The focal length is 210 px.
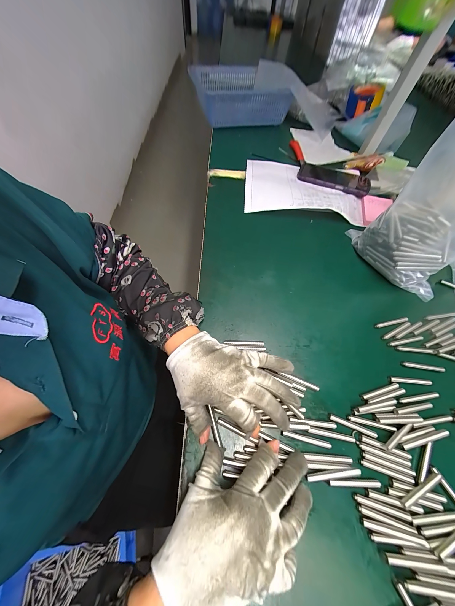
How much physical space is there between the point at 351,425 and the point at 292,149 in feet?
2.343

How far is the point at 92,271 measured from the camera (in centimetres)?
23.7

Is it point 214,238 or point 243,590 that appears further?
point 214,238

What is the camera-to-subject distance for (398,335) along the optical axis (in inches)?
13.10

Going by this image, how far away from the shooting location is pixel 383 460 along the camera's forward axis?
0.248 metres

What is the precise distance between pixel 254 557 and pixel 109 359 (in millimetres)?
221

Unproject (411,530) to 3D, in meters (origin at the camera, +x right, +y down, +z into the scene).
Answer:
(0.192, 0.237, 0.219)

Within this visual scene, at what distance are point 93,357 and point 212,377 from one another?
12.2 cm

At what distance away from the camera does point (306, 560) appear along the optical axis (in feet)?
0.691

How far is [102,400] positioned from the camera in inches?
8.73

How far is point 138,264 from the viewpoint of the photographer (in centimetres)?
29.7

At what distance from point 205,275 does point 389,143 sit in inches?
29.92

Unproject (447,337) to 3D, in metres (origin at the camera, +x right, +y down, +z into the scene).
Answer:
(0.354, 0.056, 0.338)

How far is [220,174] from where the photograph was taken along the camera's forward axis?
1.756 feet

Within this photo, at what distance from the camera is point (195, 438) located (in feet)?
0.814

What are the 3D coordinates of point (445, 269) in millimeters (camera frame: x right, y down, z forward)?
(437, -67, 421)

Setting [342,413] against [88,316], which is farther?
[342,413]

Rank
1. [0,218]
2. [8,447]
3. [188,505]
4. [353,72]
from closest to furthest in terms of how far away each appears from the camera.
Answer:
[8,447] → [0,218] → [188,505] → [353,72]

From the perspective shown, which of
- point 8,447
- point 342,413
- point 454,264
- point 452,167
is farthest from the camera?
point 454,264

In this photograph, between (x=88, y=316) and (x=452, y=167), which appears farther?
(x=452, y=167)

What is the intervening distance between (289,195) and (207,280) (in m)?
0.291

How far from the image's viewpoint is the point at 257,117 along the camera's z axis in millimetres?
684

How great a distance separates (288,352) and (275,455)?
0.425ft
